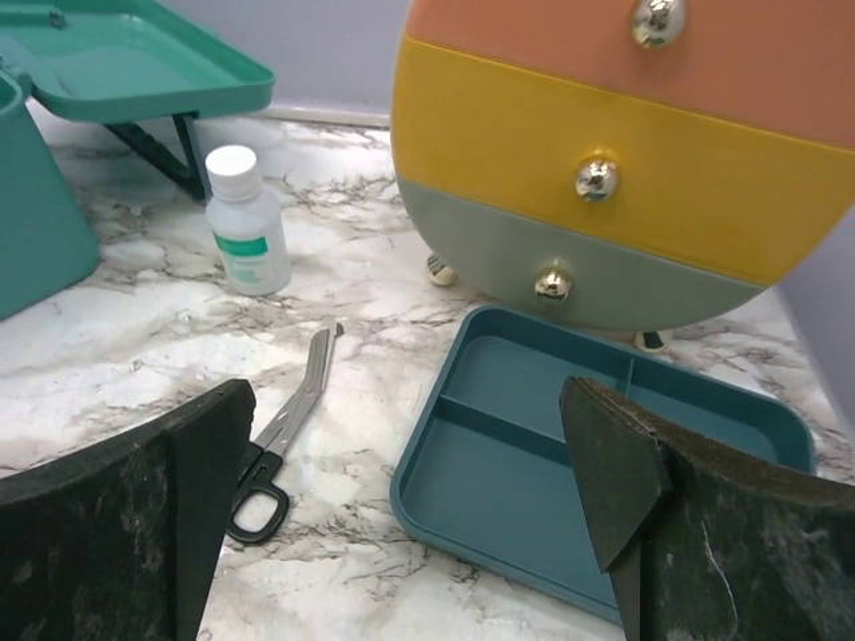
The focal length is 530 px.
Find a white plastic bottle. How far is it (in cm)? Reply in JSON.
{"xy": [242, 212], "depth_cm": 31.6}
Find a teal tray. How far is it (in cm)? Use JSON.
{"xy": [485, 493], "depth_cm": 29.4}
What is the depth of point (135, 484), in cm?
8.8
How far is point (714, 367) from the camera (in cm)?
36.4
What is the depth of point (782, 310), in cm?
40.6
